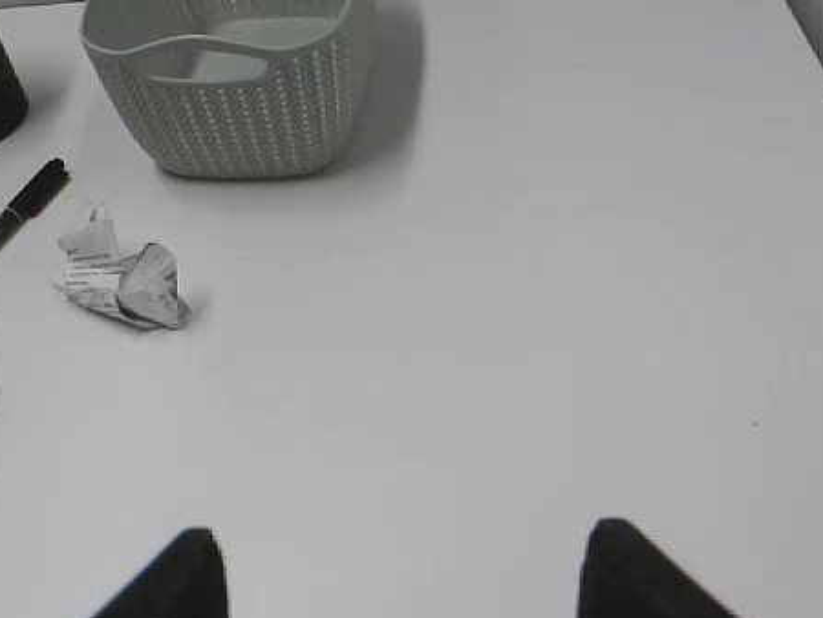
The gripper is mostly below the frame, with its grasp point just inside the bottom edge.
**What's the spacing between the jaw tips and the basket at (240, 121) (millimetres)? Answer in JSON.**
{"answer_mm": 422}

